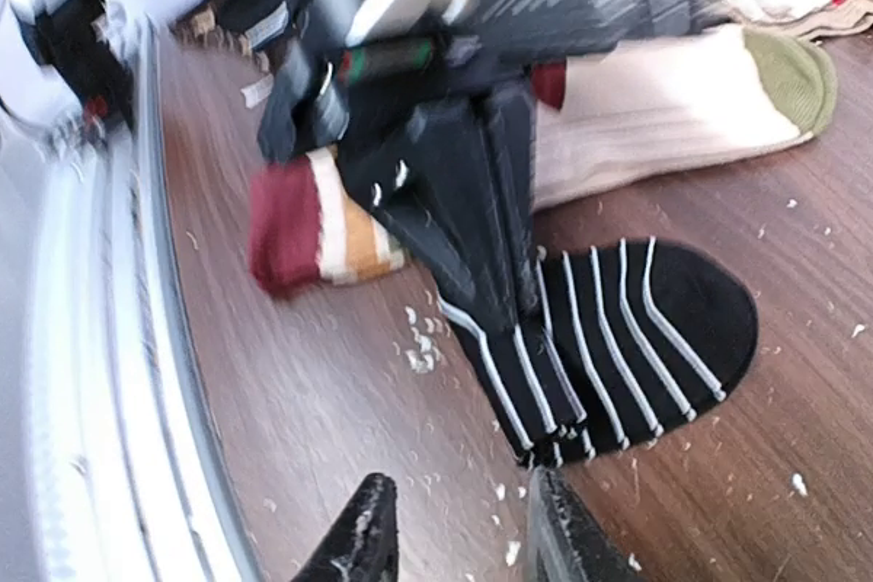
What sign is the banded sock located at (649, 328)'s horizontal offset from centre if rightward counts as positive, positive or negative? Positive.
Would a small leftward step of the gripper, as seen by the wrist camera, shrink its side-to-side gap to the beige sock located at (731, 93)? No.
